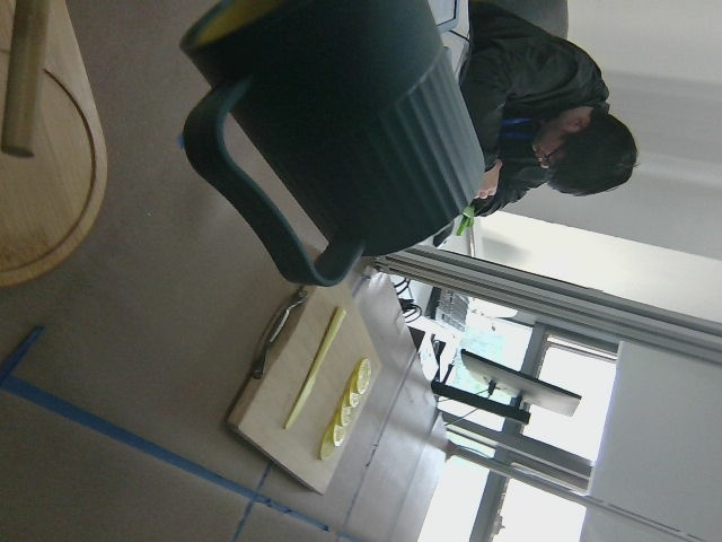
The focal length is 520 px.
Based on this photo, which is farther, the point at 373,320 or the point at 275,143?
the point at 373,320

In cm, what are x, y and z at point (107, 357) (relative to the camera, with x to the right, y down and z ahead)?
(-20.6, 6.8, 42.6)

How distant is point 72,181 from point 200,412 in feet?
1.008

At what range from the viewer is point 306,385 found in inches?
28.14

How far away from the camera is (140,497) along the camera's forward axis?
51.7cm

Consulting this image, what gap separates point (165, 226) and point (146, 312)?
0.251ft

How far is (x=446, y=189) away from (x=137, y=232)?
0.301 meters

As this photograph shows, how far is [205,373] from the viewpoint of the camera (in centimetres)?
55.7

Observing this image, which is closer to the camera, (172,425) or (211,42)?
(211,42)

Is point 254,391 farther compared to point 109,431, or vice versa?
point 254,391

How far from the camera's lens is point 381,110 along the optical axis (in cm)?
16.9

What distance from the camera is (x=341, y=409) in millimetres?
806

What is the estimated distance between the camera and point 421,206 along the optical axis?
7.67 inches

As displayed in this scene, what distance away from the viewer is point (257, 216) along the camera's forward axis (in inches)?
6.56

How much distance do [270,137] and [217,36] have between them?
0.117ft

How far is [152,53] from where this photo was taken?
373mm

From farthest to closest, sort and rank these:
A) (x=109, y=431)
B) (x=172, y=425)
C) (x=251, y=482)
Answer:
(x=251, y=482)
(x=172, y=425)
(x=109, y=431)

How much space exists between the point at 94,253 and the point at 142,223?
0.046 meters

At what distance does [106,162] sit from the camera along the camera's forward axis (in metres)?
0.364

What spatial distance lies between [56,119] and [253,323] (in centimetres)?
33.6

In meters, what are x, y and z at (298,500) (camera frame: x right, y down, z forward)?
(-0.094, 0.336, 0.779)

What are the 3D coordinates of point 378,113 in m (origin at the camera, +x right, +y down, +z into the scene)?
(0.005, -0.052, 0.170)

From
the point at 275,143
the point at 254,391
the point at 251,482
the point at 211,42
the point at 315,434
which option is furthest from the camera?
the point at 315,434
